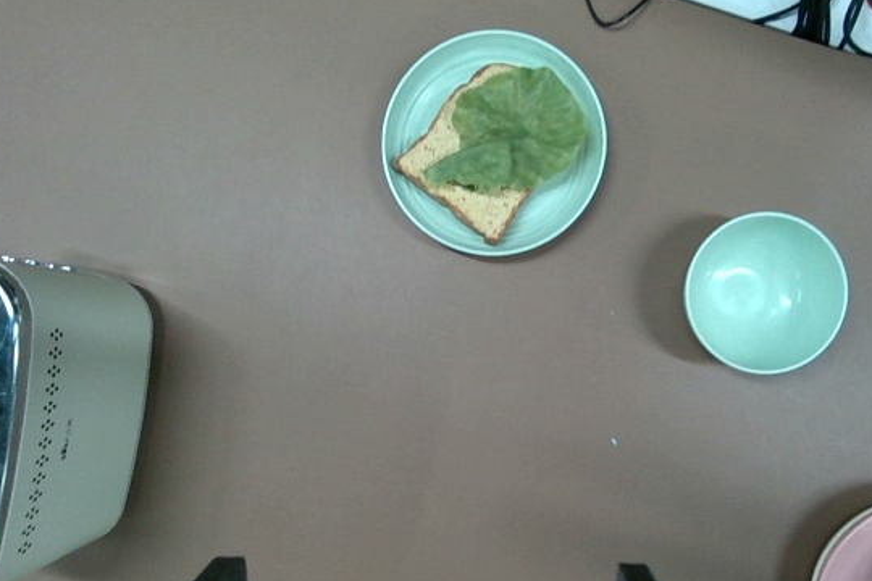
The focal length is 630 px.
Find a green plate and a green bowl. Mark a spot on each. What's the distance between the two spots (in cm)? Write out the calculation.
Green plate: pixel (410, 104), depth ≈ 56.4 cm
Green bowl: pixel (766, 289), depth ≈ 55.5 cm
Gap in the image plane ≈ 35.9 cm
Depth gap = 56.4 − 55.5 = 0.9 cm
Straight-line distance = √(gap in the image plane² + depth gap²) = √(35.9² + 0.9²) = 35.9 cm
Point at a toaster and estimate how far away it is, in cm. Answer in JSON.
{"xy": [47, 418], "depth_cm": 45.0}
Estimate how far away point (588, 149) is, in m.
0.559
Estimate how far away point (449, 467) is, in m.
0.582
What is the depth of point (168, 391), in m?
0.591
